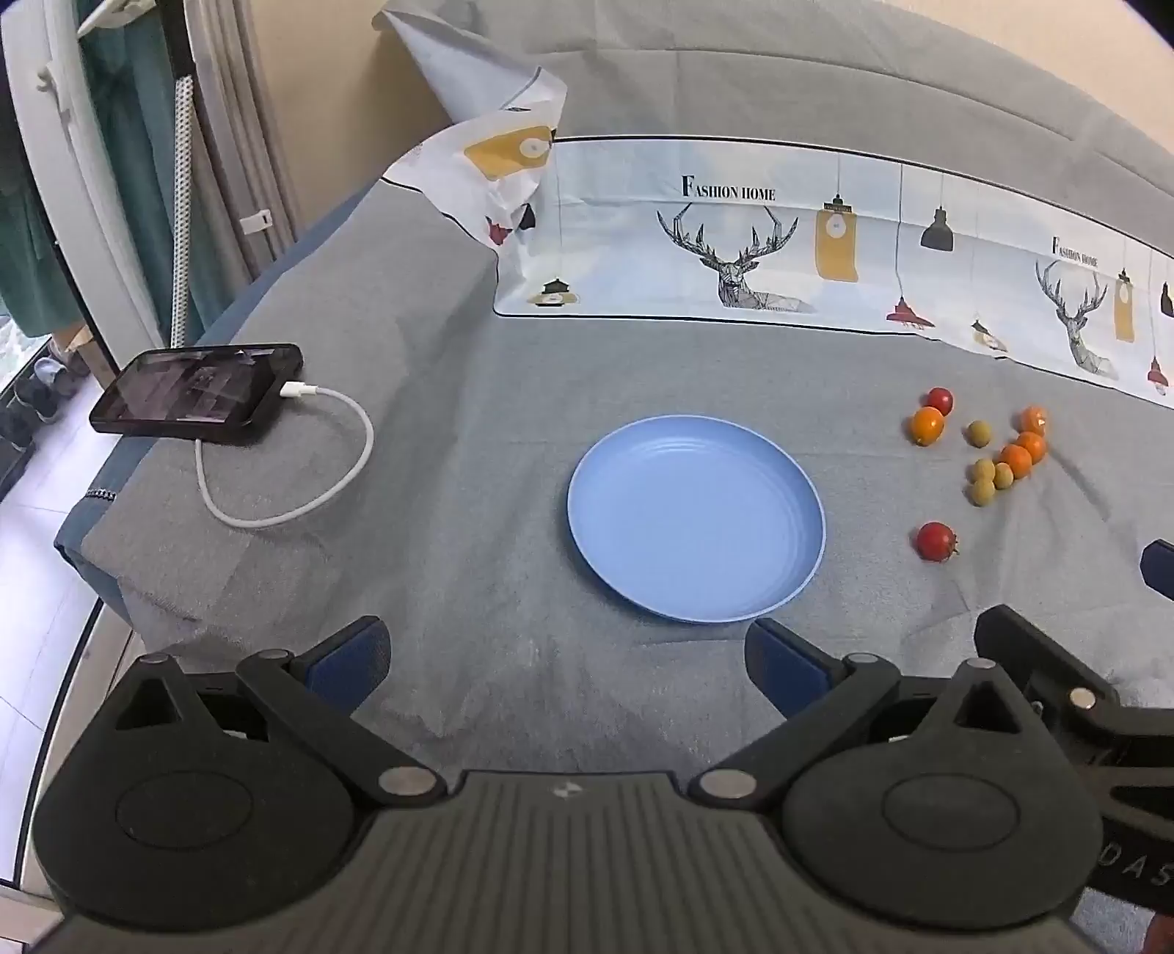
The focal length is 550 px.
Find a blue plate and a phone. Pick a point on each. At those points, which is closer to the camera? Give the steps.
Blue plate: at (690, 514), depth ≈ 41.3 cm
Phone: at (221, 395), depth ≈ 26.8 cm
Compare the depths: 26.8 < 41.3
Closer to the camera: phone
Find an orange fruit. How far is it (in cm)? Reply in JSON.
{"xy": [927, 425], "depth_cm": 45.0}
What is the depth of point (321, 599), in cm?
27.5
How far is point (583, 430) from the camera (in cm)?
48.3
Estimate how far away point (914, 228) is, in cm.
58.6
